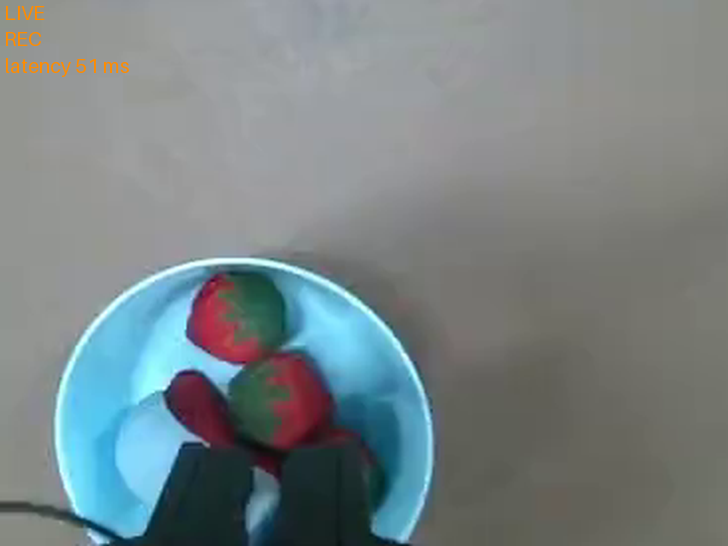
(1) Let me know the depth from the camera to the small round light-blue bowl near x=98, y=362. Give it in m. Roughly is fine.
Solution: The camera is 0.25 m from the small round light-blue bowl near x=98, y=362.
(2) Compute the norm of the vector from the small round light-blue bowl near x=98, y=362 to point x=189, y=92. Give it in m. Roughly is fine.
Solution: The distance is about 0.10 m.
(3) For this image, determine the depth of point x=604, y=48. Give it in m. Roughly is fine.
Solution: 0.27 m, roughly.
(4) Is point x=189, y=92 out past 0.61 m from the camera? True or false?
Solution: false
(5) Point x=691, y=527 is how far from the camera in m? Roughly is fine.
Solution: Depth: 0.29 m.
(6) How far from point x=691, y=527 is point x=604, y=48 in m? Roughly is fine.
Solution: roughly 0.18 m
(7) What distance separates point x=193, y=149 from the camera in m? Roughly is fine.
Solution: The camera is 0.27 m from point x=193, y=149.
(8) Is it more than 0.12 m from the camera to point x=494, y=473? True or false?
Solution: true
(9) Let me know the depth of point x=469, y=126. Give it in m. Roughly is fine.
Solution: Roughly 0.27 m.
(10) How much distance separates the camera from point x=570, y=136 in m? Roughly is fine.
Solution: It's about 0.27 m away.
